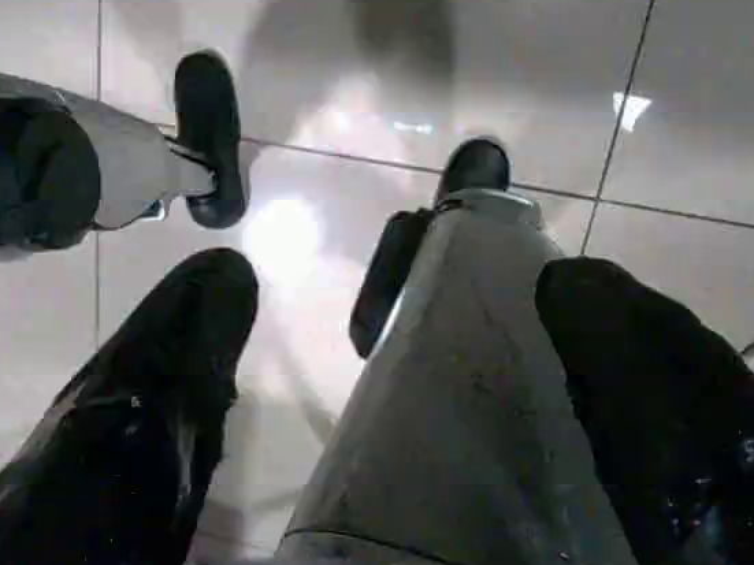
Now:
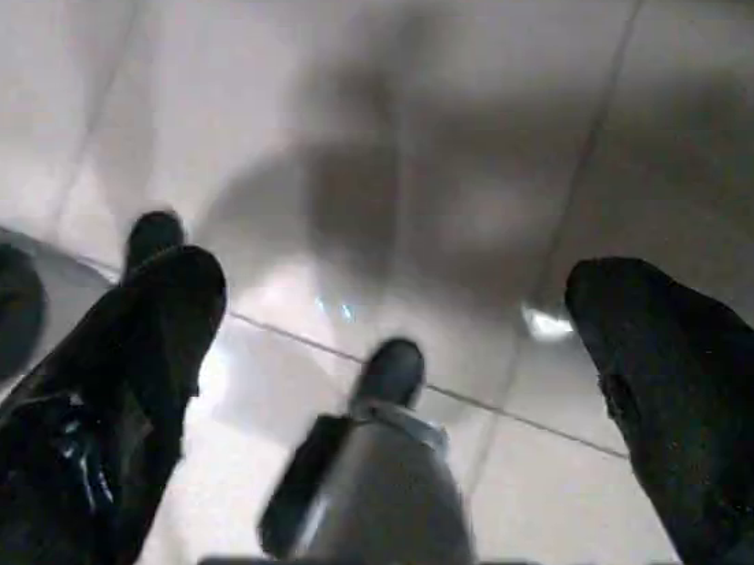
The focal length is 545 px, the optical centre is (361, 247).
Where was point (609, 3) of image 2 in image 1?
out of view
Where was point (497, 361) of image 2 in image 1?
[592, 148]
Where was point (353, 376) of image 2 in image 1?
[435, 188]
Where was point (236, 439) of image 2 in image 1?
[327, 271]
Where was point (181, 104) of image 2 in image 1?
out of view
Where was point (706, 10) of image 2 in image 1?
out of view
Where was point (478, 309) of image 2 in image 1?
[564, 92]
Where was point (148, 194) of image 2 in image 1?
[181, 38]
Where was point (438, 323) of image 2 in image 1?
[519, 117]
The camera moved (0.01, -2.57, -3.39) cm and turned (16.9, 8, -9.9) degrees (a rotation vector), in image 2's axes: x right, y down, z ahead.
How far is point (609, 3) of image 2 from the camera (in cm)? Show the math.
Match in image 1: out of view, so can't triangulate
Depth ≈ 52.3 cm
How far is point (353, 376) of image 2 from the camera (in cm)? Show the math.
Match in image 1: (435, 188)
Lens distortion: small
Corrected for the turn = (435, 188) rotated by (-16.9, -8, 9.9) degrees = (354, 357)
Disparity in y = 357 - 376 = -19 px
Pixels from centre = 357 - 247 = 110 px
Depth = (focal length × move down - pixels from centre × move ahead) / disparity = (545 × (-2.57) - 110 × (-3.39)) / (-19) = (-1400.65 - (-372.9)) / (-19) = -1027.75 / (-19) = 54.1 cm
